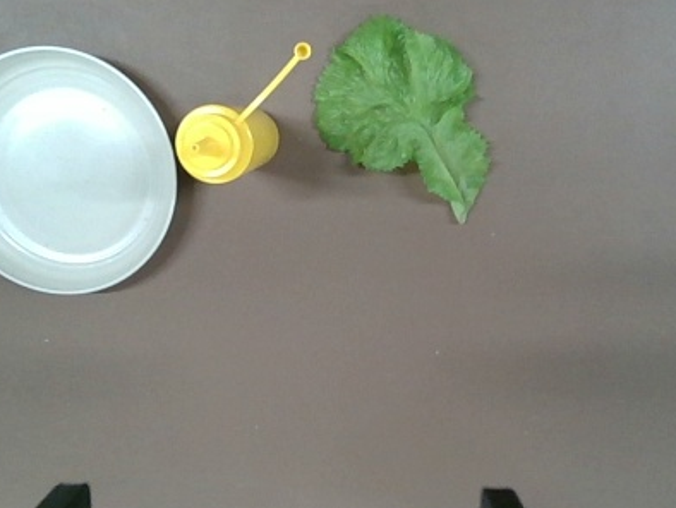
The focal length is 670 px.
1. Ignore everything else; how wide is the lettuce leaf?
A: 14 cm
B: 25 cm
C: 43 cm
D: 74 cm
A
